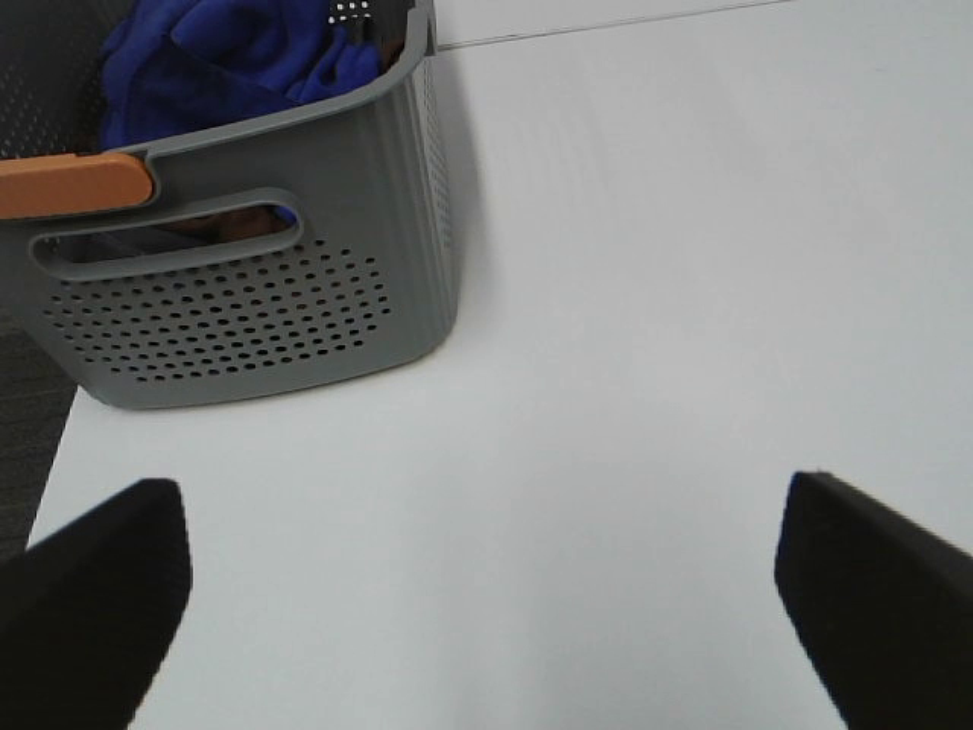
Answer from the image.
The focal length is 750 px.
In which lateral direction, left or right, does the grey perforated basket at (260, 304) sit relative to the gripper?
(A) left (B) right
A
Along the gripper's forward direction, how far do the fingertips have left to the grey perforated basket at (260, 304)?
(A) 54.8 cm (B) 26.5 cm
B
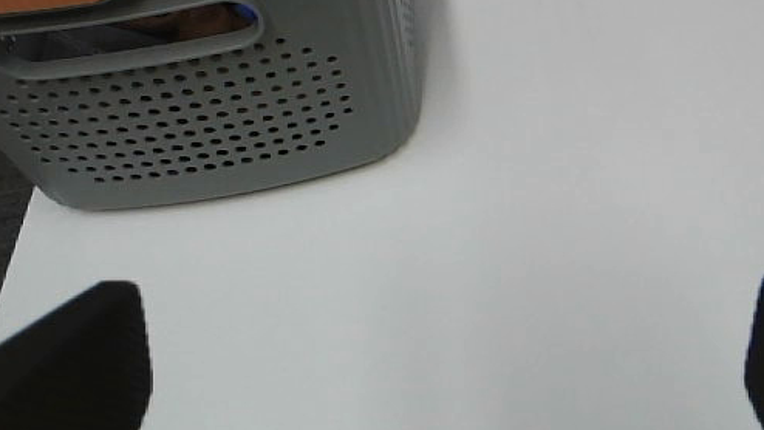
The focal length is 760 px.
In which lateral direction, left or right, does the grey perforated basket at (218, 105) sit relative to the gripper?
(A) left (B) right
A
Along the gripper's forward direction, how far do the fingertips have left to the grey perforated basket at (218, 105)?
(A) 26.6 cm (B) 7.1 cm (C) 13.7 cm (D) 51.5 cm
A
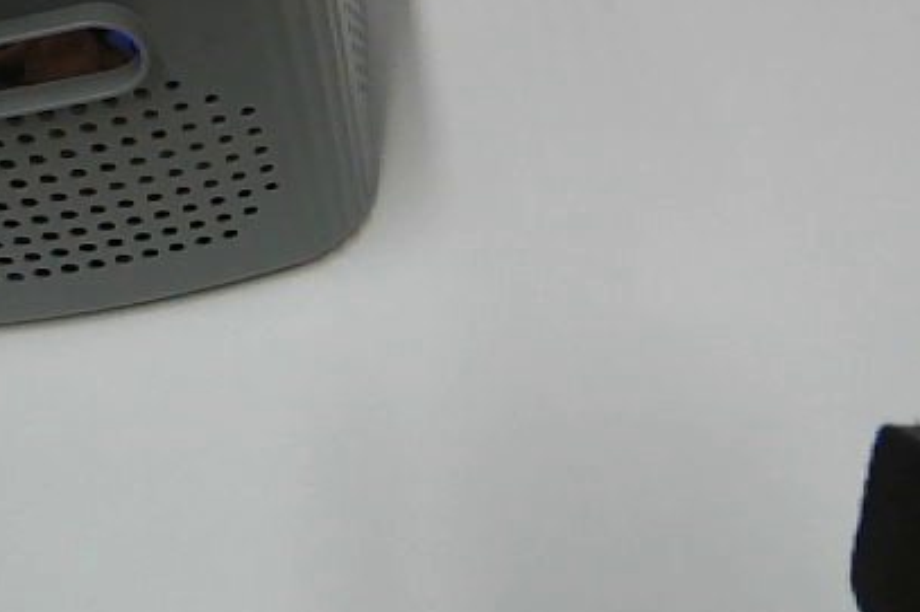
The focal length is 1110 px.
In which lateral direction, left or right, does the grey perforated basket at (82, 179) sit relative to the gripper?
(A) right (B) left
B
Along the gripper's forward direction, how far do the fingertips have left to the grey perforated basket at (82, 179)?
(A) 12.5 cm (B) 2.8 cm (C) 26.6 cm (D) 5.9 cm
C
